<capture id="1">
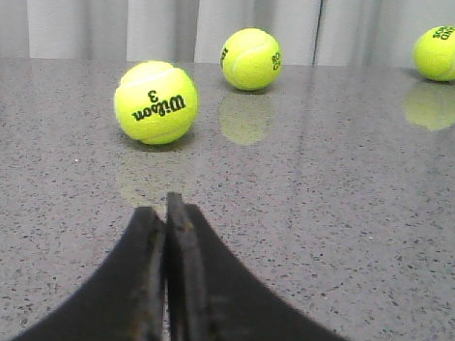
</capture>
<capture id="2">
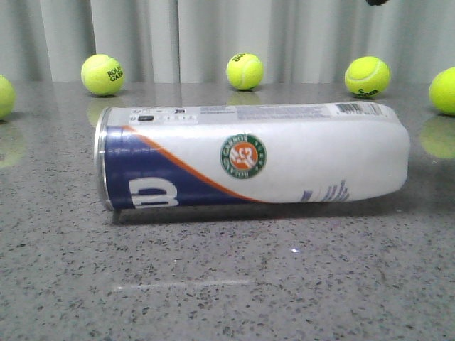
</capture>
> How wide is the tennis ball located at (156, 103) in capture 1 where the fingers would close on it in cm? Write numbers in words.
Seven centimetres.
